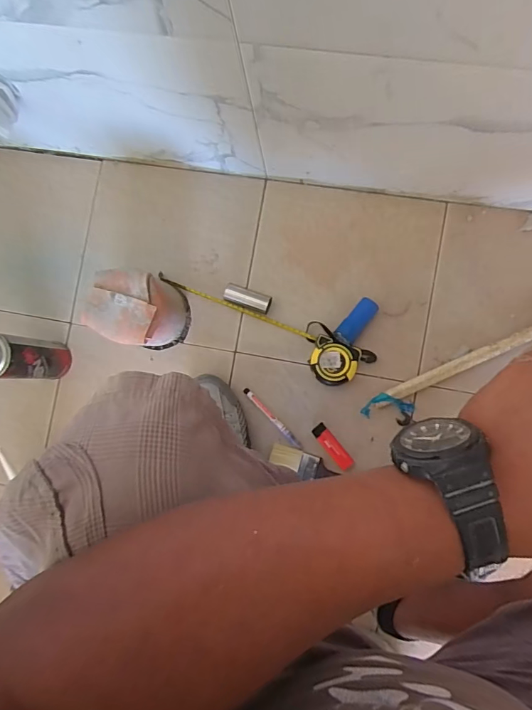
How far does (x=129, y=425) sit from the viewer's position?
25.6 cm

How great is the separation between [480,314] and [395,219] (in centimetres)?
20.5

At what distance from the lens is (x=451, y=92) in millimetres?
456

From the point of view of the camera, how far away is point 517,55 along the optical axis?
39.1 cm

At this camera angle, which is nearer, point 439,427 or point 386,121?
point 439,427

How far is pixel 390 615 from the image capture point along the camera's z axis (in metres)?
0.593

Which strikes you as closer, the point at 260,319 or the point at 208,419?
the point at 208,419

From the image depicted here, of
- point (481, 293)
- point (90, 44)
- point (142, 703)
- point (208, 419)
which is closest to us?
point (142, 703)

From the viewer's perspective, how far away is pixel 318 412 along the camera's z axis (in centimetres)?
70.1

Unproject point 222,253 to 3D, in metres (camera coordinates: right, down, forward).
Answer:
(-0.073, -0.173, 0.729)

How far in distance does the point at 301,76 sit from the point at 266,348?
0.383 metres

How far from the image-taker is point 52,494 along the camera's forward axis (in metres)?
0.242

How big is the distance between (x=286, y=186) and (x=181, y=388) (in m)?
0.535

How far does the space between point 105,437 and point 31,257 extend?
708mm

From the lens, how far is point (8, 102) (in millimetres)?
586

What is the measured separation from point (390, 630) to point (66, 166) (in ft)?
2.931

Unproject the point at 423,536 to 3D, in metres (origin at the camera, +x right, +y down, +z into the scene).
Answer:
(0.071, 0.082, 0.193)

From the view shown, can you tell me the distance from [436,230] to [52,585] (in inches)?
27.14

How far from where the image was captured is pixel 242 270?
29.00 inches

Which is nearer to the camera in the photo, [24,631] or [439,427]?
[24,631]

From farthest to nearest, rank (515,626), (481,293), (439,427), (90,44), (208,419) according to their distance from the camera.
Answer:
1. (481,293)
2. (90,44)
3. (515,626)
4. (208,419)
5. (439,427)

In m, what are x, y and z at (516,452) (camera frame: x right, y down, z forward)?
(0.118, 0.046, 0.201)

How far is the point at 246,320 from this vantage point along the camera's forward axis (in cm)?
71.7
